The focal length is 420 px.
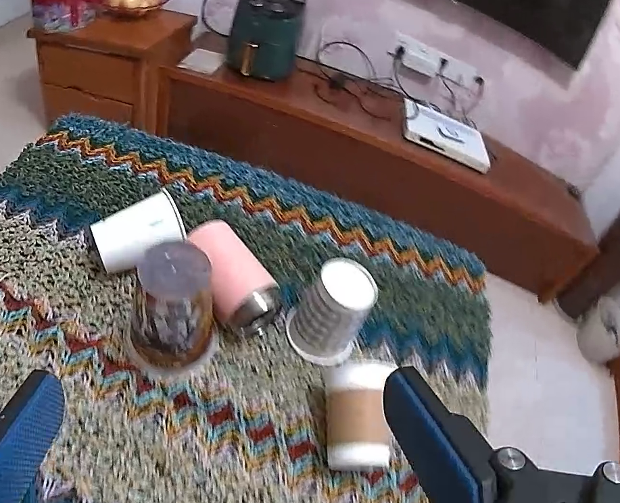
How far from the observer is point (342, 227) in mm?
530

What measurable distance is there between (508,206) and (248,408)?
125.0 centimetres

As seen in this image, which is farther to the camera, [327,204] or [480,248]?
[480,248]

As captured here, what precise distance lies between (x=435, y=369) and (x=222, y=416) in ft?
0.772

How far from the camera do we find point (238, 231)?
47.2cm

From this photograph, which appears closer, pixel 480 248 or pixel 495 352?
pixel 495 352

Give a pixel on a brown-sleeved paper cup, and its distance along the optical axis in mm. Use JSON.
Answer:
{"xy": [356, 416], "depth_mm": 318}

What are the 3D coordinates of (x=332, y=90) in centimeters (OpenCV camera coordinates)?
(9.6, -55.4, 138.1)

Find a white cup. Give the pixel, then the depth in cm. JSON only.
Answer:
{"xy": [138, 229], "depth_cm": 36.7}

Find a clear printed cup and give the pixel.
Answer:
(171, 310)

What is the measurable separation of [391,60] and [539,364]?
1.263 m

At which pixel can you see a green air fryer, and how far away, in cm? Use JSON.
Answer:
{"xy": [262, 32], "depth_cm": 115.2}

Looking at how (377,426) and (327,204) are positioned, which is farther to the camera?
(327,204)

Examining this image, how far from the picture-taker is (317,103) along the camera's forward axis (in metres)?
1.291

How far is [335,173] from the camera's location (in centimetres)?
138.4

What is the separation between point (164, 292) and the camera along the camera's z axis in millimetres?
273

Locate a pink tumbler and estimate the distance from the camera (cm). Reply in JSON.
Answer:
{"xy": [233, 283], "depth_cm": 36.3}

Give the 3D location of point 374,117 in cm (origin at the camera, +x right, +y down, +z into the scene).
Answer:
(22.6, -44.0, 133.7)

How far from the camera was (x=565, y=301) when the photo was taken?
155.9 cm

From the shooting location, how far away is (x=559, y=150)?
1.507 m

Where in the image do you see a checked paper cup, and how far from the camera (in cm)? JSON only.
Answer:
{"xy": [332, 312], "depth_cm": 35.6}

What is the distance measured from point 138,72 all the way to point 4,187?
0.870 m

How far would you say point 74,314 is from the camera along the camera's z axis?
1.151ft
